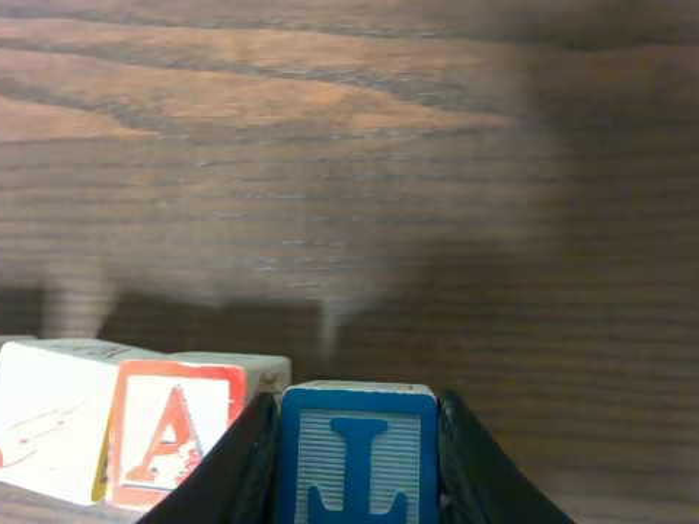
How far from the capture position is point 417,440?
84mm

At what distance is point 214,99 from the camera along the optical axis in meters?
0.139

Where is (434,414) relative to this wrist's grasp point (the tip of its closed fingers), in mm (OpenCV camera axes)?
(16, -7, -10)

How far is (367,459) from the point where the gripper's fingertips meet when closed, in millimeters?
12

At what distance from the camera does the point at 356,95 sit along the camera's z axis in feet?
0.430

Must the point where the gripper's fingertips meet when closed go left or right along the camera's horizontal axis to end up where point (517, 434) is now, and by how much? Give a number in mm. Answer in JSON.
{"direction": "right", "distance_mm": 40}

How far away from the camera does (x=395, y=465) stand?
3.28 inches

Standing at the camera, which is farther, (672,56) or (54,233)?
(54,233)

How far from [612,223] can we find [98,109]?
15.1 cm

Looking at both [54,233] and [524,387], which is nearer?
[524,387]

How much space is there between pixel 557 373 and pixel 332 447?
0.059 meters

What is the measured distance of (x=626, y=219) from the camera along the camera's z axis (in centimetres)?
11.4

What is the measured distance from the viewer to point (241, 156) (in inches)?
5.31

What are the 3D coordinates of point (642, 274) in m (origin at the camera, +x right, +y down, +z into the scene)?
(0.069, 0.003, 0.111)

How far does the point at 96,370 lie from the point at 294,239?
56 millimetres

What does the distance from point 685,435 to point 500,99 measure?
91 millimetres

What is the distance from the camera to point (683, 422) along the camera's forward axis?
0.106 meters

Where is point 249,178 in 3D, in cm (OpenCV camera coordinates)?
(-2.8, -2.4, 13.3)

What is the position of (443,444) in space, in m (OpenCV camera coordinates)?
(0.016, 0.032, 0.083)

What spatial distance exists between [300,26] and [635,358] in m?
0.125

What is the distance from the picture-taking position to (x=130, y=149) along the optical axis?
0.142m

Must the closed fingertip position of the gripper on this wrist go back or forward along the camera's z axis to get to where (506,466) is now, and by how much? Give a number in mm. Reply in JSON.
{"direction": "back", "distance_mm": 30}

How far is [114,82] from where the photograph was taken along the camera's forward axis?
0.146 m

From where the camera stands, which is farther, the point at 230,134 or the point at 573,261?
the point at 230,134

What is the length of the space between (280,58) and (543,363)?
0.109 m
